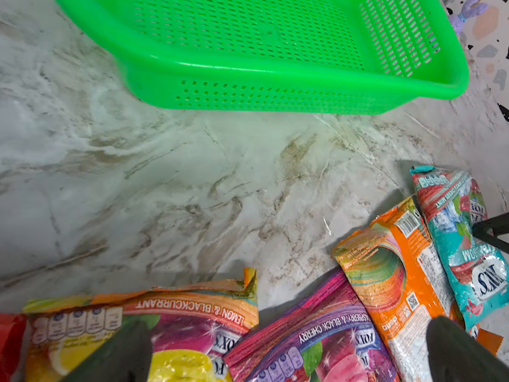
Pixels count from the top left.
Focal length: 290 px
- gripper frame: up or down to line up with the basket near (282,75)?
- up
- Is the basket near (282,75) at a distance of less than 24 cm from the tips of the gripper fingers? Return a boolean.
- true
